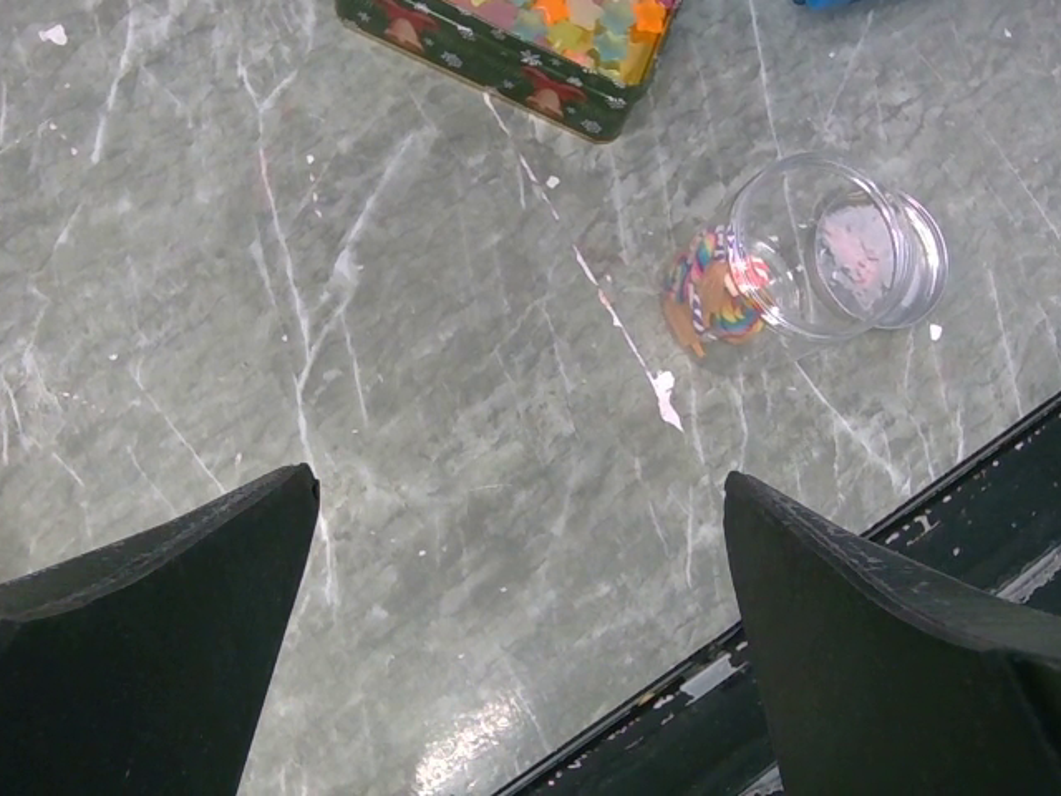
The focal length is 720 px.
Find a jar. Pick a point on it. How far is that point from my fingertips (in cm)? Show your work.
Where the fingertips would meet: pixel (515, 486), depth ≈ 14.9 cm
Jar: pixel (813, 269), depth ≈ 41.5 cm
Ahead = object depth - fingertip depth = 41.5 - 14.9 = 26.6 cm
Right of the fingertips ≈ 16.2 cm
Down from the fingertips ≈ -9.5 cm
Total distance = √(ahead² + right² + down²) = √(26.6² + 16.2² + (-9.5)²) = 32.6 cm
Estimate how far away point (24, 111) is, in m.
0.346
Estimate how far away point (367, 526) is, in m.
0.350
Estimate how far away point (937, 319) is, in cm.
42.7
